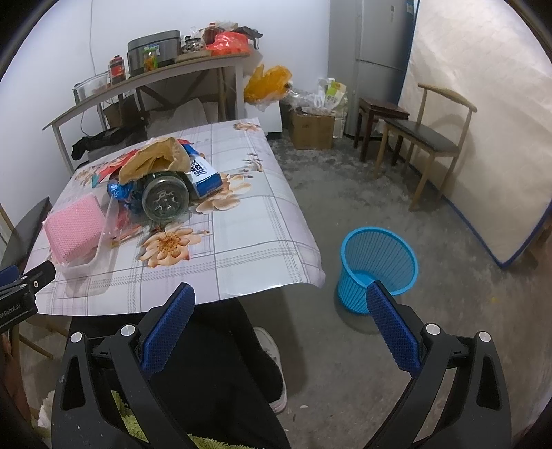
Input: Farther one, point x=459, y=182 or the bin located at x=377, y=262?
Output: Point x=459, y=182
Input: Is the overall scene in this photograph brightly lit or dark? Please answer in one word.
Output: Bright
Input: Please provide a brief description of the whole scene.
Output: The photograph shows a cluttered room with a grey concrete floor and a table covered by a pale floral cloth, on which several items are piled. Behind the table is a shelf holding assorted containers and bags, while a chair and a large pale panel stand on the right. Dark gripper fingers with blue pads are visible in the foreground.
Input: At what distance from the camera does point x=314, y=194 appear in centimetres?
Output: 116.2 cm
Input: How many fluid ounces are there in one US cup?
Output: Eight fluid ounces
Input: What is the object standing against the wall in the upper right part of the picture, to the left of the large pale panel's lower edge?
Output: It is a wooden chair with a dark seat.
